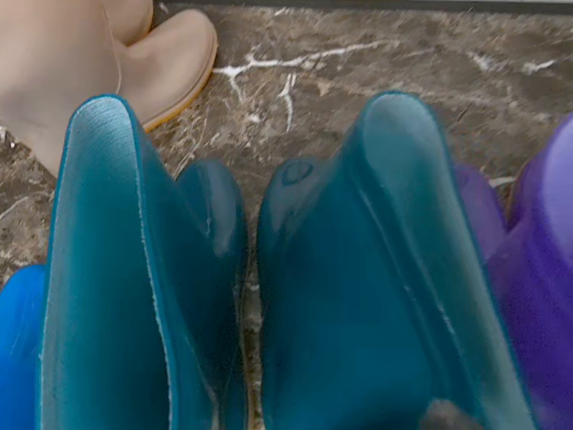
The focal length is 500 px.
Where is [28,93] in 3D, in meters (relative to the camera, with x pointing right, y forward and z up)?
(-0.207, 0.361, 0.090)

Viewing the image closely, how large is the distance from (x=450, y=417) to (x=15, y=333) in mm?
401

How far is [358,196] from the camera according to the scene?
22.0 centimetres

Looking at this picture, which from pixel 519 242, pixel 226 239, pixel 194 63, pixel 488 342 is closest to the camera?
pixel 488 342

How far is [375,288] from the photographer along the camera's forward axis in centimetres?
21.9

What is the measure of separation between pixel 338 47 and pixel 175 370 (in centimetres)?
45.5

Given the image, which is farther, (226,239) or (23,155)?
(23,155)

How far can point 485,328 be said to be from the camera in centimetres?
19.3

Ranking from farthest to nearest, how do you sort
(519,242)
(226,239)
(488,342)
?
(226,239), (519,242), (488,342)

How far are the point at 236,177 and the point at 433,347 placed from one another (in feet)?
1.11

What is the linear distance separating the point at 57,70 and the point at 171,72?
0.16 meters

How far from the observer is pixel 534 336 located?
0.21m

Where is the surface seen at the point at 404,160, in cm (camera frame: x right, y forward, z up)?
(4.4, 21.2, 2.1)

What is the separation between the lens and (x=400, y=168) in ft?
0.69

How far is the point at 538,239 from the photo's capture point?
0.669 feet

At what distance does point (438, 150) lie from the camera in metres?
0.21

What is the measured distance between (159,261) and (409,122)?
0.378ft

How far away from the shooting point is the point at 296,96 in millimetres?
543

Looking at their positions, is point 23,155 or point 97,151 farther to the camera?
point 23,155

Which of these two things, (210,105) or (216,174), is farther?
(210,105)

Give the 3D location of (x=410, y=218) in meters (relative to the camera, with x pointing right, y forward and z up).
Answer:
(0.044, 0.206, 0.000)

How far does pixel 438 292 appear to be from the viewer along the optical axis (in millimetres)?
198

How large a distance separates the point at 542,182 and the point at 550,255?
2.4cm
